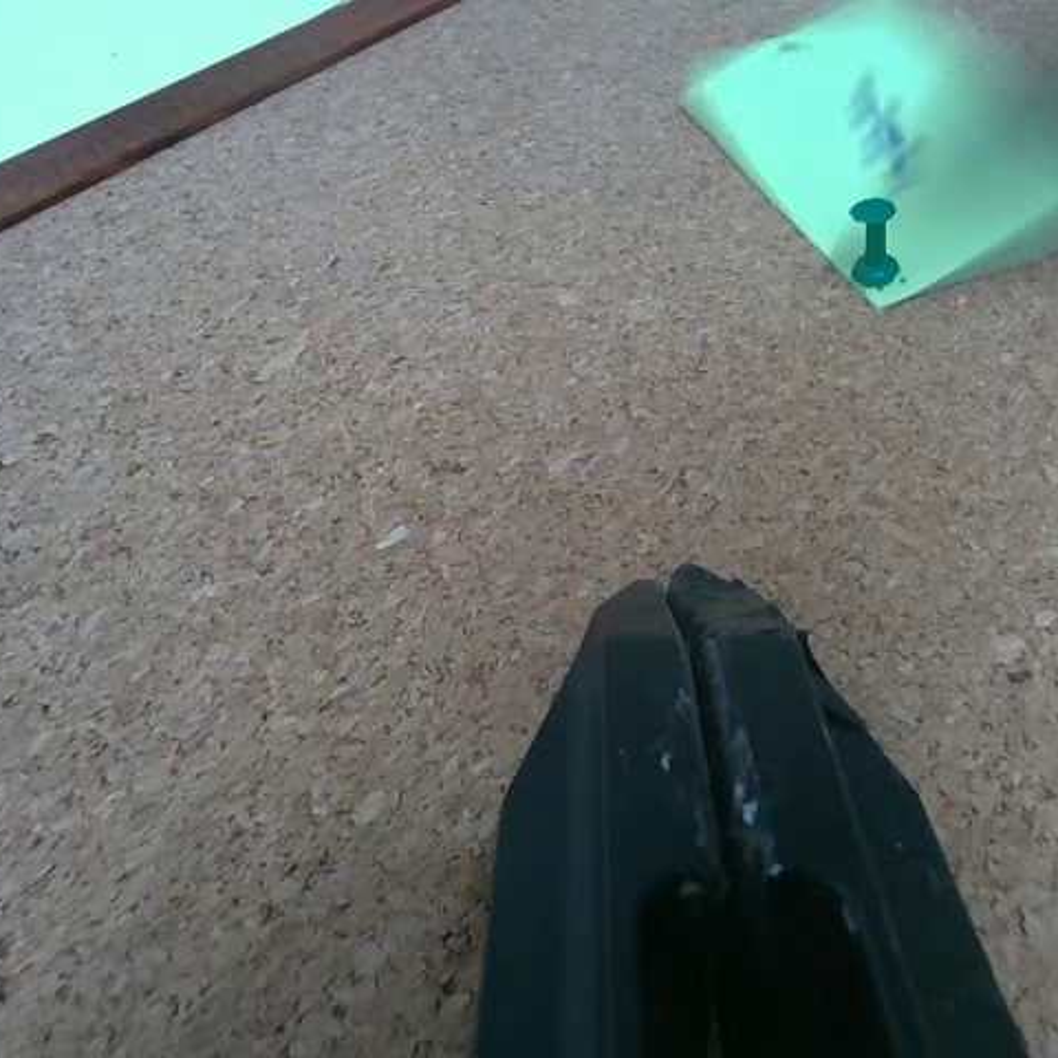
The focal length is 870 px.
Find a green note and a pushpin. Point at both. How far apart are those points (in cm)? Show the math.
Green note: at (878, 100), depth ≈ 17.8 cm
Pushpin: at (873, 270), depth ≈ 14.1 cm
Offset in the image plane ≈ 4.9 cm
Depth offset = 17.8 - 14.1 = 3.7 cm
Straight-line distance = sqrt(offset in the image plane^2 + depth offset^2) = sqrt(4.9^2 + 3.7^2) = 6.1 cm
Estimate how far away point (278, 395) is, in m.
0.13
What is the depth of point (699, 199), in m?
0.16
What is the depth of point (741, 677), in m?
0.07
